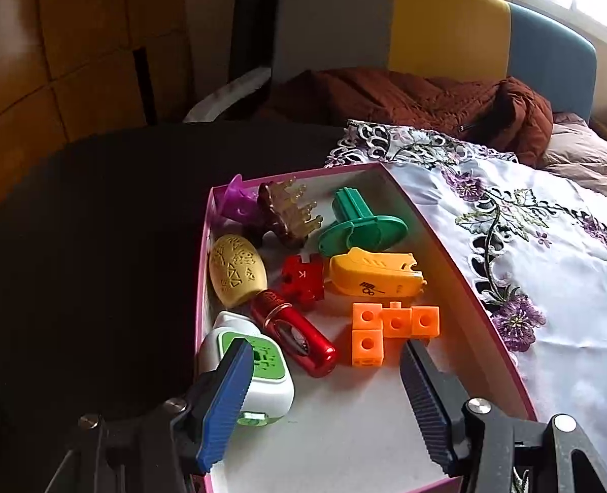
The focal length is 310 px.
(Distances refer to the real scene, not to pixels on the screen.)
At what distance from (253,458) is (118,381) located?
0.12 meters

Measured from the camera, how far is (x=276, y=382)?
0.495ft

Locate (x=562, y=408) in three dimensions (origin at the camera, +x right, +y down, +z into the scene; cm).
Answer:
(19.1, 12.0, 14.9)

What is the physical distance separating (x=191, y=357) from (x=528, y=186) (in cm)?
47.9

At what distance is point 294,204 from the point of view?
249mm

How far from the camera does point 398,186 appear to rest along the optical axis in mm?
295

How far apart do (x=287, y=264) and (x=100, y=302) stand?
0.18m

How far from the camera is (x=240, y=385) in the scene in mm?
96

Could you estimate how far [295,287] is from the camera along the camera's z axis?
0.23 metres

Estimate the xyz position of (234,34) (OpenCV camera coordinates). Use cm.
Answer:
(-26.6, -78.1, 93.8)

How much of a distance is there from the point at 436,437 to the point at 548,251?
1.038 ft

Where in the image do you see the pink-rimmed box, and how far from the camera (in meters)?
(350, 448), 0.155 meters

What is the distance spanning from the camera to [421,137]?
1.374 ft

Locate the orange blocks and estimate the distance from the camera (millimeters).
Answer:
(392,324), 199 millimeters

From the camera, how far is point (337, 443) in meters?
0.16

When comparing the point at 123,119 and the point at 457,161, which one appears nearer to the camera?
the point at 457,161

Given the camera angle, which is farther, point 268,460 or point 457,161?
point 457,161

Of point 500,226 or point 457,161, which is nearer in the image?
point 500,226

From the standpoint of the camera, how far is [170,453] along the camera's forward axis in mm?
54
